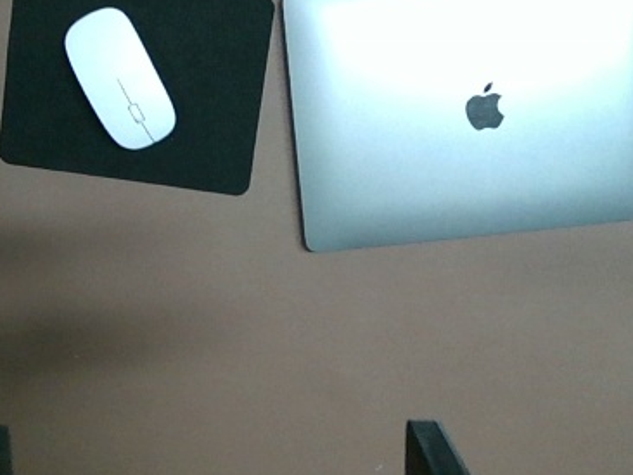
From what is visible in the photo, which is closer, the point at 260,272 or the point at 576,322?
the point at 260,272

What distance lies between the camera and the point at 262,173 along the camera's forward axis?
54.4 cm

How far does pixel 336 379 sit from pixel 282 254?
0.390 feet

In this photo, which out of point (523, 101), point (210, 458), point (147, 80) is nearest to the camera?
point (147, 80)

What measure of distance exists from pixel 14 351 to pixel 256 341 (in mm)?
206

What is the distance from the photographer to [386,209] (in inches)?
21.85

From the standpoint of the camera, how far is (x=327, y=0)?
514mm

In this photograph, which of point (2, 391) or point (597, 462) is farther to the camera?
point (597, 462)

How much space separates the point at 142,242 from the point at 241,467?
21.6 cm

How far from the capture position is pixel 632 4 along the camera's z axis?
0.54 meters

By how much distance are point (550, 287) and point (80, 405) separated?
41.3cm

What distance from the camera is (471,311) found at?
0.59 metres

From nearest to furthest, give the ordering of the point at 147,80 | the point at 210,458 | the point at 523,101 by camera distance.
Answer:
the point at 147,80 < the point at 523,101 < the point at 210,458

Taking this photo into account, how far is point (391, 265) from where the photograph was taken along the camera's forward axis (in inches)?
22.48

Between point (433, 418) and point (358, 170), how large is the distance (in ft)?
0.75

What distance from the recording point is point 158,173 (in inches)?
21.07

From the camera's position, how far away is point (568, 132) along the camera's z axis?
0.56 m

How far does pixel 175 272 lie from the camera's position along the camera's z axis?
0.55m

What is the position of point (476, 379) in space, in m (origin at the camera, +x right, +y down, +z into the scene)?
(0.135, 0.120, 0.600)

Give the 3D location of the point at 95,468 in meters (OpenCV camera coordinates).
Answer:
(-0.193, 0.202, 0.584)

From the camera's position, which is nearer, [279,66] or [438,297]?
[279,66]

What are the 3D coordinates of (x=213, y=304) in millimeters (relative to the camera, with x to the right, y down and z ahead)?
(-87, 56, 563)

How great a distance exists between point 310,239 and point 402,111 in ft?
0.42
